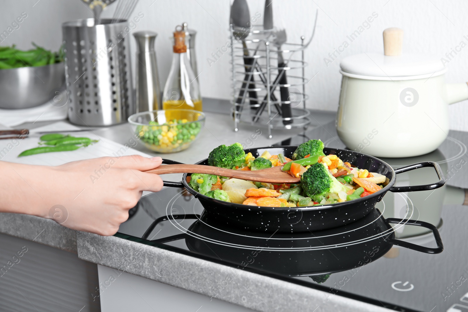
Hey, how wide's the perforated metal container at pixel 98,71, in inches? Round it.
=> roughly 5in
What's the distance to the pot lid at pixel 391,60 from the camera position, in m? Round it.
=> roughly 0.96m
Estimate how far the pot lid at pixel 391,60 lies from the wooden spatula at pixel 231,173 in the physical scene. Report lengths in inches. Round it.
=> roughly 13in
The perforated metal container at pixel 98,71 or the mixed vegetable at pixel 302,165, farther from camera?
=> the perforated metal container
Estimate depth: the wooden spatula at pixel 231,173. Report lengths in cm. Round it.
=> roughly 78cm
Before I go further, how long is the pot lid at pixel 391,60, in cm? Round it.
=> roughly 14cm
